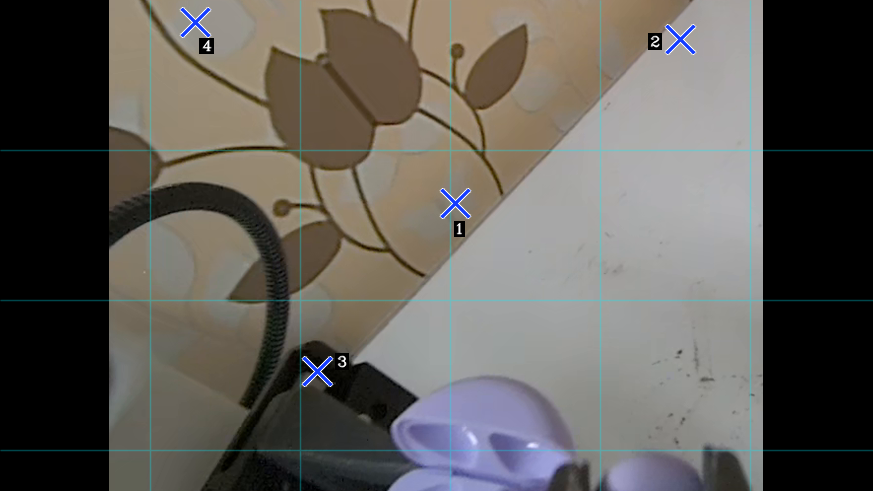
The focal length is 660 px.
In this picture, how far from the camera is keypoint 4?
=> 65.2 centimeters
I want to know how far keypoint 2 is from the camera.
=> 74.3 centimeters
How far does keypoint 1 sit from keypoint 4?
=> 31.8 centimeters
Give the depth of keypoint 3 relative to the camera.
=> 26.2 centimeters
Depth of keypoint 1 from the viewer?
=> 82.0 centimeters
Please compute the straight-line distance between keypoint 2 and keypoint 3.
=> 64.1 centimeters
